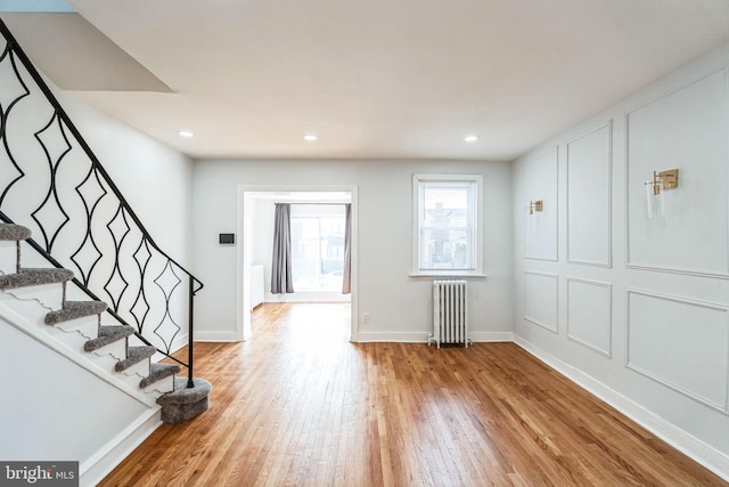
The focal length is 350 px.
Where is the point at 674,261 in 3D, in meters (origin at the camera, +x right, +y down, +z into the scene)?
(2.07, 0.12, 2.32)

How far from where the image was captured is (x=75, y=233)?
2.71 m

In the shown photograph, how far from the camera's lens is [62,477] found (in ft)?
5.52

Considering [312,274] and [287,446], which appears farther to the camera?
[312,274]

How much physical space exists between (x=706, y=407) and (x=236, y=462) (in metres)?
2.86

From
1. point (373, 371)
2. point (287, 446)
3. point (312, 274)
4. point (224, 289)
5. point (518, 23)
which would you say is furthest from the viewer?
point (312, 274)

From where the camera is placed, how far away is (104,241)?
3.02 metres

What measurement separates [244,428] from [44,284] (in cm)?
156

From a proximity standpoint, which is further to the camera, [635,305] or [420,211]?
[420,211]

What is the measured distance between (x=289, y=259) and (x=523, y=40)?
6.33 m

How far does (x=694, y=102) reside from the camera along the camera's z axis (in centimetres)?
219

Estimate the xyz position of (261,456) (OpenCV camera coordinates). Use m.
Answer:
(-0.64, 1.32, 2.16)

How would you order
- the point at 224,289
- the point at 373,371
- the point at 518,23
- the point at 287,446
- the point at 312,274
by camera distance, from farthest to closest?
the point at 312,274
the point at 224,289
the point at 373,371
the point at 287,446
the point at 518,23

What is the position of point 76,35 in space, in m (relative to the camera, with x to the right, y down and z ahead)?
(-1.78, -1.28, 2.15)

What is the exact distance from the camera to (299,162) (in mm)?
4664

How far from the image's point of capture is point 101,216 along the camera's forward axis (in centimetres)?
301

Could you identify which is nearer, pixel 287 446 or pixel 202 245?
pixel 287 446

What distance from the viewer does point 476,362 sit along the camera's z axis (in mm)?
3873

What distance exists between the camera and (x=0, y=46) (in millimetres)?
2057

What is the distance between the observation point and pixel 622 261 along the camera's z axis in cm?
278

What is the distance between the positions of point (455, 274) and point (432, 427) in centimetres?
251

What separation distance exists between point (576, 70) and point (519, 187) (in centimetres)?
237

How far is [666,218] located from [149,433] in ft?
12.6
